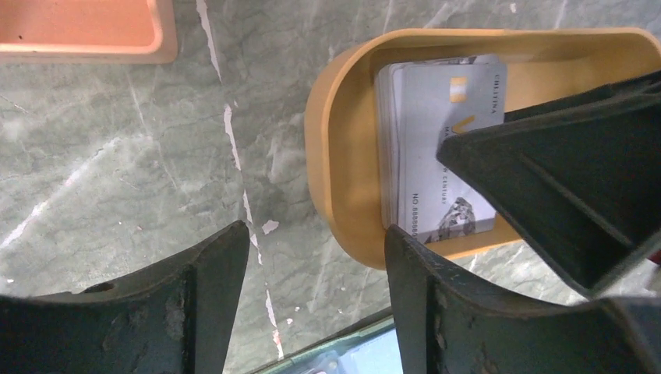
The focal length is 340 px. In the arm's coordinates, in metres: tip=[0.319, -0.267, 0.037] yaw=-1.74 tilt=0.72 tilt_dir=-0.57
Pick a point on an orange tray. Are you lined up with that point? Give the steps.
Orange tray: pixel (563, 61)
Going straight down, the gripper lands at: (299, 209)
Offset right in the picture ≈ 0.157 m
Offset up in the picture ≈ 0.081 m
Picture right, in the arm's axes = (cos(yaw), sin(yaw)) = (cos(-1.74), sin(-1.74)) = (-0.168, -0.986)
Picture up, in the arm's axes = (-sin(yaw), cos(yaw)) = (0.986, -0.168)
Move = offset right × picture right + offset up × picture up = 0.157 × (-0.168, -0.986) + 0.081 × (0.986, -0.168) = (0.053, -0.168) m
Target = tip + move = (0.319, -0.267) + (0.053, -0.168) = (0.372, -0.435) m
Distance to move = √(0.053² + (-0.168)²) = 0.176 m
Lined up (within 0.02 m)? 0.176 ≥ 0.02, so no
